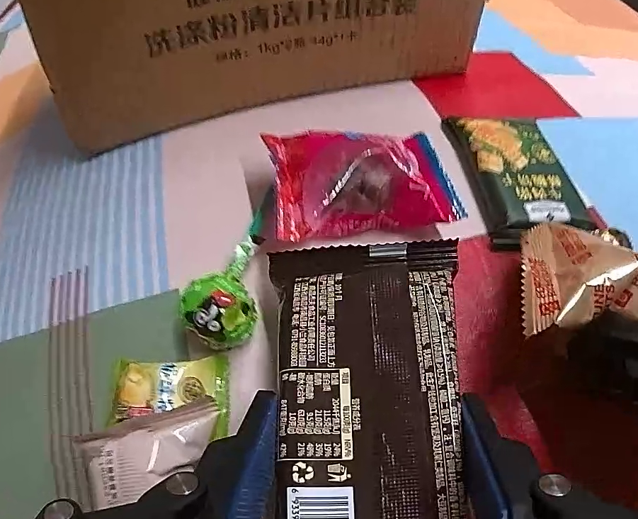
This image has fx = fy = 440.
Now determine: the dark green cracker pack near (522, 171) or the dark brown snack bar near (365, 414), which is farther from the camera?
the dark green cracker pack
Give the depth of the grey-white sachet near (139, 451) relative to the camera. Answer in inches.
3.9 in
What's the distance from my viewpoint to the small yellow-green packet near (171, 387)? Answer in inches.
4.9 in
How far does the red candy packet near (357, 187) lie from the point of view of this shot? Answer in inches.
6.3 in
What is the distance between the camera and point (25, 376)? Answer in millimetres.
140 mm
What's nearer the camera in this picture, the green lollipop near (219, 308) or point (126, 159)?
the green lollipop near (219, 308)
